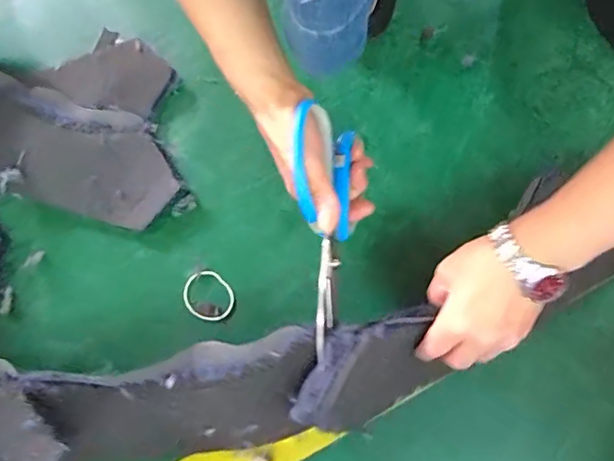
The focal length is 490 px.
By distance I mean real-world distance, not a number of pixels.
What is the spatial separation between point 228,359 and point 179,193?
0.544ft

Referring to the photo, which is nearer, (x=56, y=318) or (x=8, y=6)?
(x=56, y=318)

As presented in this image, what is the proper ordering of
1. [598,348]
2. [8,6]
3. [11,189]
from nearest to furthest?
[598,348] < [11,189] < [8,6]

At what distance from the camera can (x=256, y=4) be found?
1.115 ft

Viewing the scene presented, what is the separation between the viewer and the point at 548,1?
481 millimetres

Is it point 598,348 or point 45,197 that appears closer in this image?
point 598,348

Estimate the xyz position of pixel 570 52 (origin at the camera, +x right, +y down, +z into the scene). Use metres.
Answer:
(0.264, -0.178, 0.474)

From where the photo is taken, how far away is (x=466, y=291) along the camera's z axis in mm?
338

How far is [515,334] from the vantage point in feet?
1.10

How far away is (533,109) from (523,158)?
0.05 metres

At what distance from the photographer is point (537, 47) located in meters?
0.48

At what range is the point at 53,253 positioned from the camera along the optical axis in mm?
471

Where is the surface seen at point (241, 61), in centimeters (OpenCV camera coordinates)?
(-4.4, -11.7, 34.3)

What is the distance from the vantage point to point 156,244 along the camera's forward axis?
0.47 metres

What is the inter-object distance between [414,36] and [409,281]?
247 mm

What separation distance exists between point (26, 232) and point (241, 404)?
256mm

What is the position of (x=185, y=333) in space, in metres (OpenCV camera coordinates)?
(-0.108, 0.092, 0.453)

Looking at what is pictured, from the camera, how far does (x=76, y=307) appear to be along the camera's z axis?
46.9 centimetres

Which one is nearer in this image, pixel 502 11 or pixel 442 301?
pixel 442 301

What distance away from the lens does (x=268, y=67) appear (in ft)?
1.14

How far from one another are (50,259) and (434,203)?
0.36 metres

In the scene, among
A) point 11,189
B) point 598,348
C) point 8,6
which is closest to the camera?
point 598,348

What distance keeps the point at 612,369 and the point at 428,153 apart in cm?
25.3
